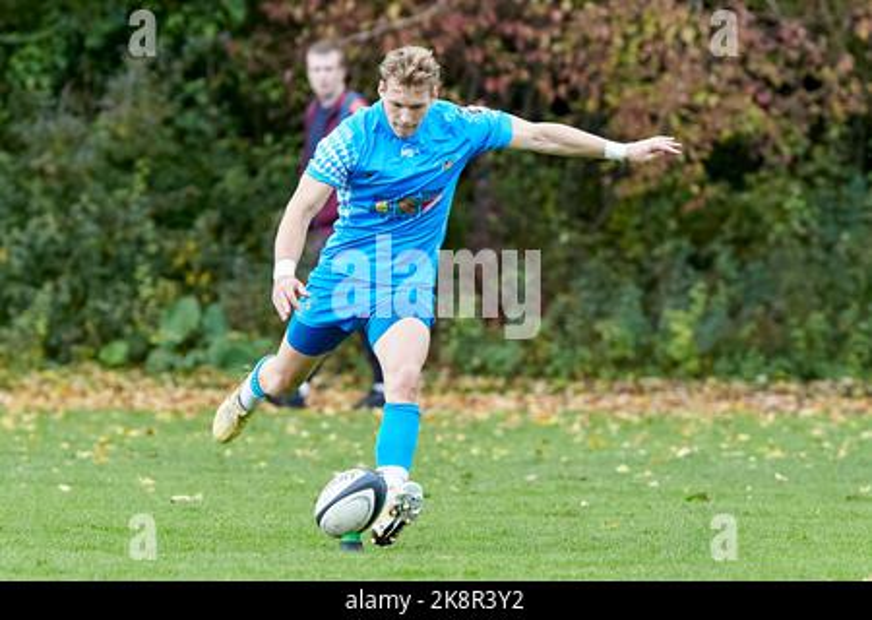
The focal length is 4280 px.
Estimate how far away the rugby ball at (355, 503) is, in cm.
1604.7
